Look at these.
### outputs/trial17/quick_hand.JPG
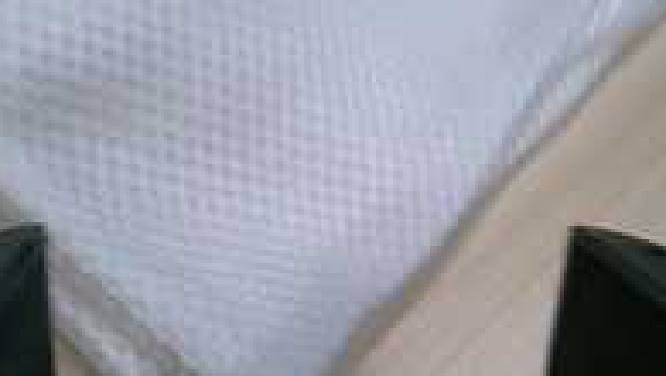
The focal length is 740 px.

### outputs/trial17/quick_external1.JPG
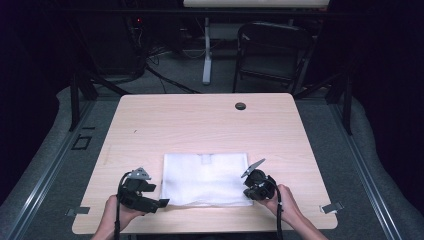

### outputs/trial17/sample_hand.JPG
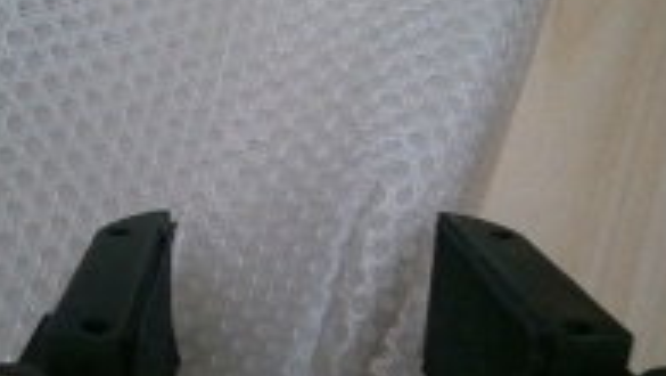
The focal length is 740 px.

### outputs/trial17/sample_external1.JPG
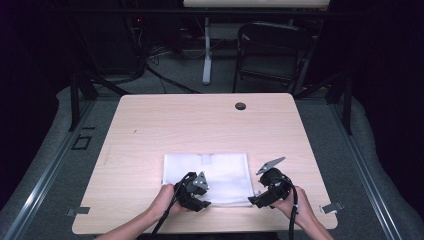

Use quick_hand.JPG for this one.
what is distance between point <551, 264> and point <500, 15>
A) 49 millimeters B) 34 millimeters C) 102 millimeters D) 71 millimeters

D

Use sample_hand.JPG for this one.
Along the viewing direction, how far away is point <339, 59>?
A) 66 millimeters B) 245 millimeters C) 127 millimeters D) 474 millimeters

C

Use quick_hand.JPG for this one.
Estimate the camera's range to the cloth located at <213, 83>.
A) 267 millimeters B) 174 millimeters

B

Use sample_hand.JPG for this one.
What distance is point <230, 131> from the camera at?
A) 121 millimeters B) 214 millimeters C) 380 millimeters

A

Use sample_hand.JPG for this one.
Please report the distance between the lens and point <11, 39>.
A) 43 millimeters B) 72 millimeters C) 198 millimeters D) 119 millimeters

D

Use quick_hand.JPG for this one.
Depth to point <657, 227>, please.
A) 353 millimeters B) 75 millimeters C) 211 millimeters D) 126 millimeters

C

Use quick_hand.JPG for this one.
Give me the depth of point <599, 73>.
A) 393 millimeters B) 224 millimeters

B

